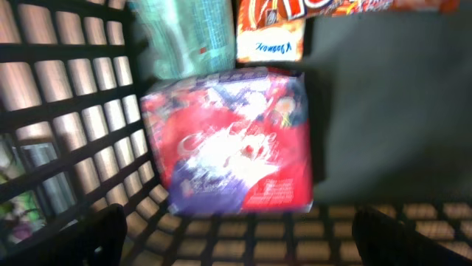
**To separate the packet at (184, 29) from the wrapper by inserting the gripper between them, on which side of the packet at (184, 29) does it enter in the image, left or right?**
Right

**To place a cup beside the wrapper on the side away from the packet at (184, 29), should it go right or left of the wrapper in the image?**
Right

**Cutting away the image from the bottom up, is the pouch gone before the wrapper?**
Yes

